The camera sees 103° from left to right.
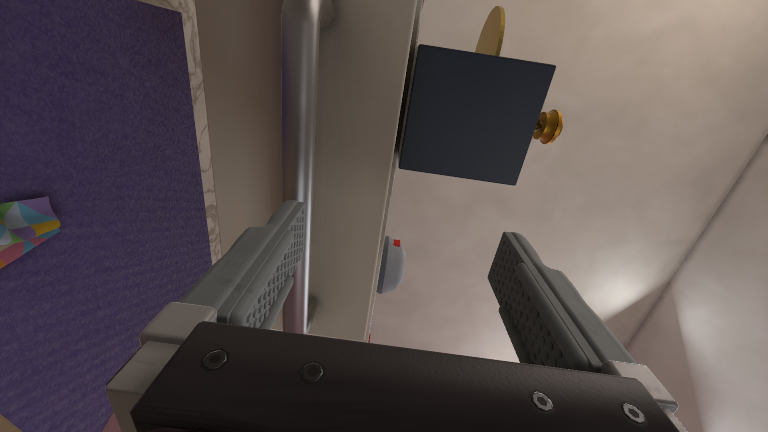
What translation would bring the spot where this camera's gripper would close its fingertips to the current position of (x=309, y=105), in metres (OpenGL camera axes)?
(-0.047, 0.070, -0.007)

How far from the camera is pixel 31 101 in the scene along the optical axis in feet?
1.253

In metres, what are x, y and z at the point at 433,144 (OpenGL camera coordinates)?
(0.051, 0.074, -0.320)

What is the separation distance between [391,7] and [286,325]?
21.8cm

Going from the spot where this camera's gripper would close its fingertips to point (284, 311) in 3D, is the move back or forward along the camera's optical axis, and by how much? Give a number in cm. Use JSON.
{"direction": "forward", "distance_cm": 6.6}

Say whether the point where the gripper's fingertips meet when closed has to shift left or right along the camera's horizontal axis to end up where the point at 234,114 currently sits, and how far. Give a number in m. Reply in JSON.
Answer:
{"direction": "left", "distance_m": 0.109}

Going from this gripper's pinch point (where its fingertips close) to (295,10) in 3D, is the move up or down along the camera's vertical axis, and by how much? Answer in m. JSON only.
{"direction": "up", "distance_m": 0.106}

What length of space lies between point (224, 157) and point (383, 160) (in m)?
0.114

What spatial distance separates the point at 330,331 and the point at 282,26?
24.4cm

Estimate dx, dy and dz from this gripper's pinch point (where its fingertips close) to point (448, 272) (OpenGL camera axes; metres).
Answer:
(0.487, -0.422, -2.212)

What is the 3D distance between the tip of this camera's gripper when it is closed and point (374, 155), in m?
0.085

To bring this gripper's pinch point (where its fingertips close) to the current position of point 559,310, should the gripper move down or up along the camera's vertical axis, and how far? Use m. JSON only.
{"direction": "down", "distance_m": 0.018}

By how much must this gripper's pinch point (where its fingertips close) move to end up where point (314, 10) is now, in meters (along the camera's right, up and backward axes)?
(-0.041, 0.108, 0.009)

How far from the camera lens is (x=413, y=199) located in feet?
6.956

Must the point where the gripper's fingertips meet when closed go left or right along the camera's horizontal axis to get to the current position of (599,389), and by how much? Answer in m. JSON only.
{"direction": "right", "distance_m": 0.035}

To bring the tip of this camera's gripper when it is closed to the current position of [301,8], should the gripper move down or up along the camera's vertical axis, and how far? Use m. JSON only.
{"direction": "up", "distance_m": 0.107}

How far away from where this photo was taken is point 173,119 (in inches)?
25.01

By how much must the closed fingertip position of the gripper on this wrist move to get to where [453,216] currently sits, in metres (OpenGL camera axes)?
(0.480, 0.009, -2.009)

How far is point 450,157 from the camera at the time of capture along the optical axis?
1.066ft

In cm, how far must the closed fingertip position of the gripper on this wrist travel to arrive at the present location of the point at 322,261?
12.1
